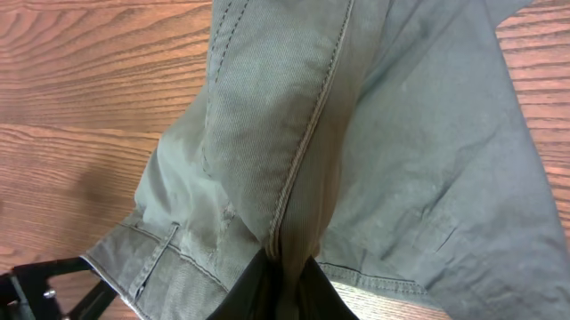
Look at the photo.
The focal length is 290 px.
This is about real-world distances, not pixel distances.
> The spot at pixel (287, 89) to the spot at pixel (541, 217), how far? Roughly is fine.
About 223 mm.
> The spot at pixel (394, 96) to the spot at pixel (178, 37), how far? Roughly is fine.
About 200 mm.
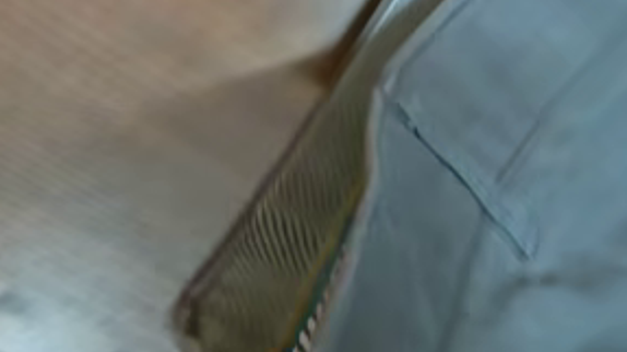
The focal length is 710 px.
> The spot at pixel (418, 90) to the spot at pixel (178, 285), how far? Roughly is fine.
About 89 mm.
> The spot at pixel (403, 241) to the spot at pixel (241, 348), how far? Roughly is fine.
About 59 mm.
